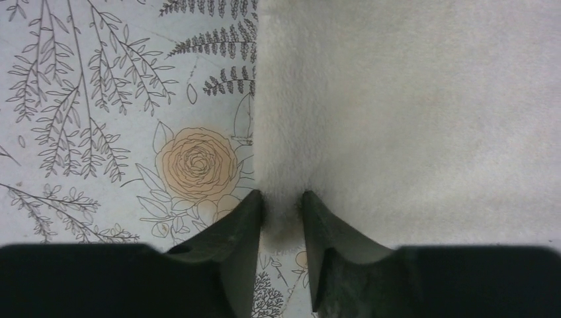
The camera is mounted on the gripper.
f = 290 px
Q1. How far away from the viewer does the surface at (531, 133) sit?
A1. 14.6 centimetres

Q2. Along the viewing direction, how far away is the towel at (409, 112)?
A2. 14.2 centimetres

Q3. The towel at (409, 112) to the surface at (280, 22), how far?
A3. 7.6 centimetres

